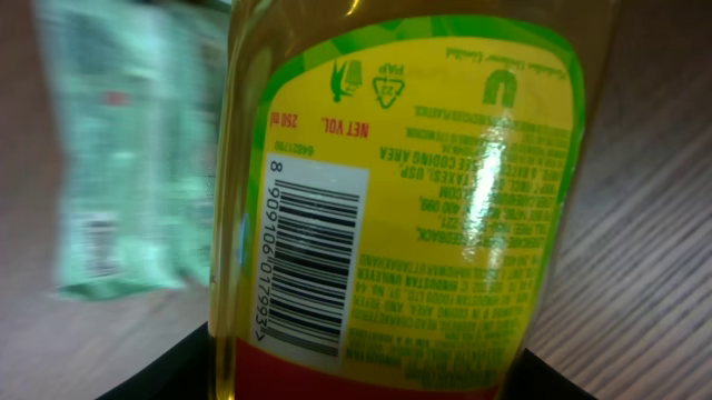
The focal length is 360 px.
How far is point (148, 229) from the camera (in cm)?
13.7
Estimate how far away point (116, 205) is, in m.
0.138
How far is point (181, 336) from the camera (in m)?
0.175
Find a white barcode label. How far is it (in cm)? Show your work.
Position in the image: (315, 190)
Opposite edges: (290, 359), (318, 163)
Span in pixels = √((318 - 290)² + (359 - 163)²) = 198 px
Actual span ≈ 3.2 cm
Depth = focal length · actual span / span in pixels = 360 · 3.2 / 198 = 5.8 cm
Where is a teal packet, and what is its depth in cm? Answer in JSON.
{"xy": [115, 216], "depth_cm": 14.0}
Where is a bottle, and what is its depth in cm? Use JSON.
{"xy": [408, 105], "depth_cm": 5.1}
